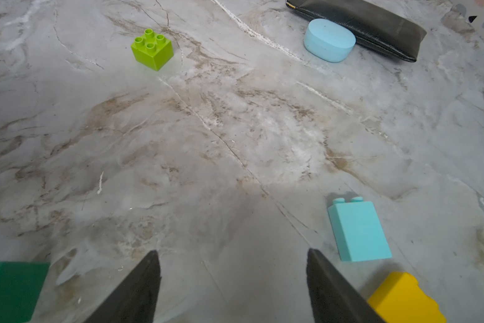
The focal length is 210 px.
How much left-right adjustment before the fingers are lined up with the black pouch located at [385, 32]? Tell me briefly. For the black pouch: 0.18 meters to the right.
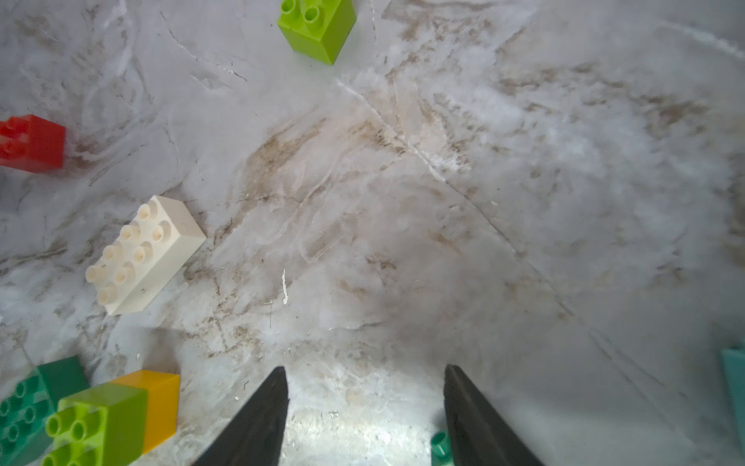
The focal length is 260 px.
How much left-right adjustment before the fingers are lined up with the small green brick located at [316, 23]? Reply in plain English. For the small green brick located at [316, 23]: 0.03 meters to the left.
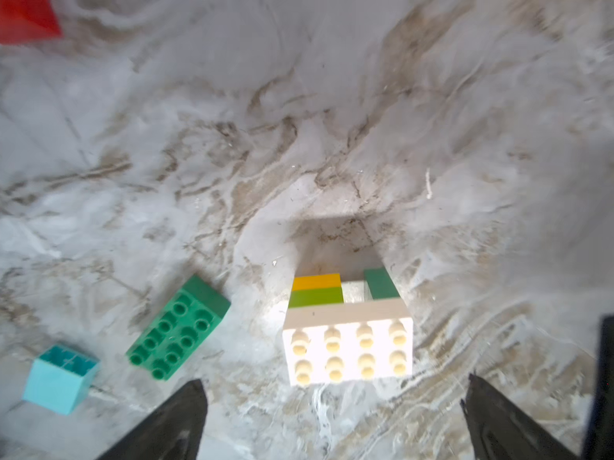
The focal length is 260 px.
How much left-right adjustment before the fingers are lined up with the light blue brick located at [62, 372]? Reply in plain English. For the light blue brick located at [62, 372]: 0.19 meters to the left.
